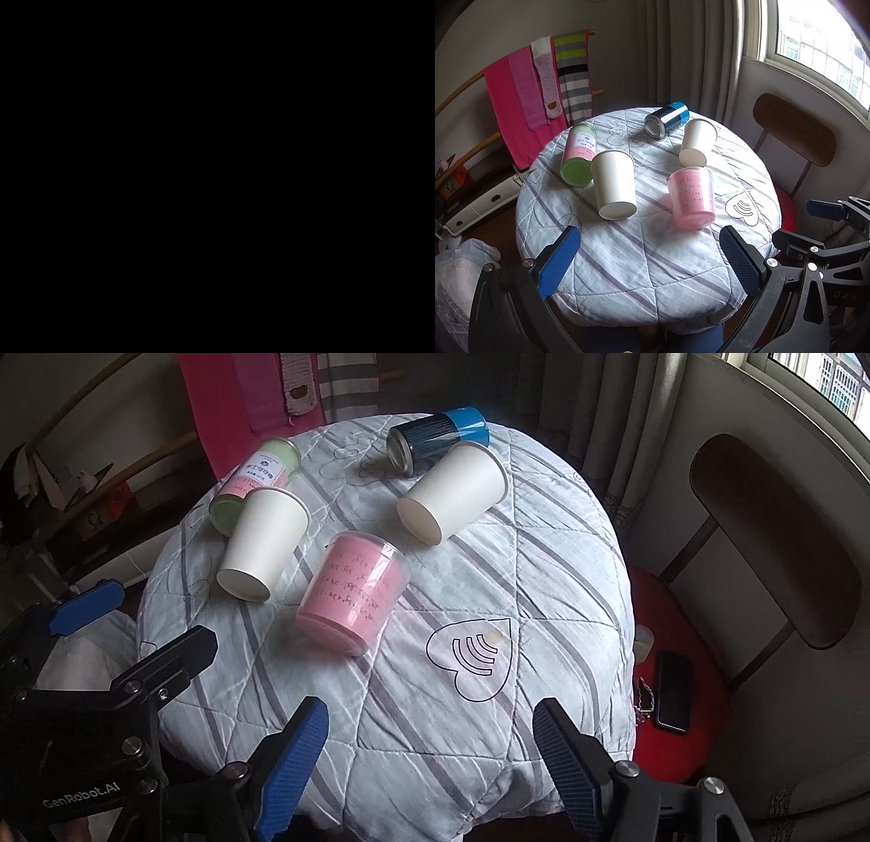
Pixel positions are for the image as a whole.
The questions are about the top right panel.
Does the blue can located at (x=666, y=120) have a width larger than 4 inches? Return a boolean. Answer: False
Is it the blue can located at (x=666, y=120) or the pink translucent cup located at (x=692, y=198) that's closer to the camera? Answer: The pink translucent cup
